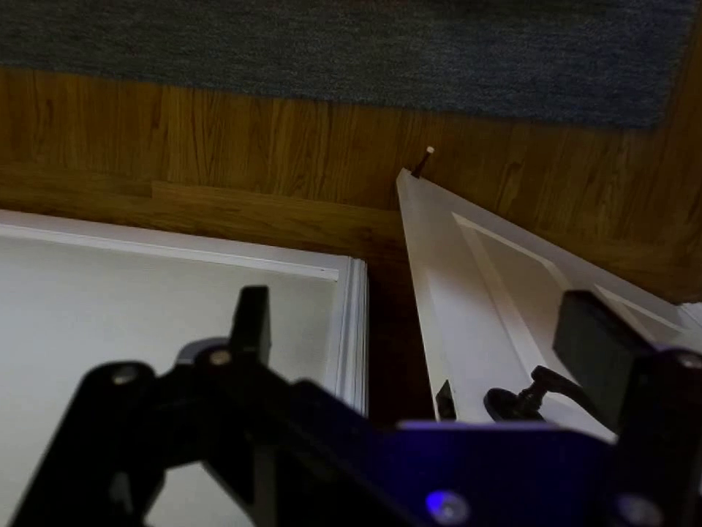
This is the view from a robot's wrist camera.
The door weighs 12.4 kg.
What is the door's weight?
12.4 kg
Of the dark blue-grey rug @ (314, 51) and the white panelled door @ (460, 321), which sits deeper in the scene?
The dark blue-grey rug
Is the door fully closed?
No, it's open.
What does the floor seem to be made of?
Wood
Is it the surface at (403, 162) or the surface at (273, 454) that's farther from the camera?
The surface at (403, 162)
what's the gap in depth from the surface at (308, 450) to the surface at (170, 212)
1.42m
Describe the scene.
A white panelled door with a dark lever handle stands ajar beside a white wall with white trim. Beyond it is a brown wood-look floor with a dark blue-grey rug. Black gripper parts fill the bottom of the view, and the lighting is dim.
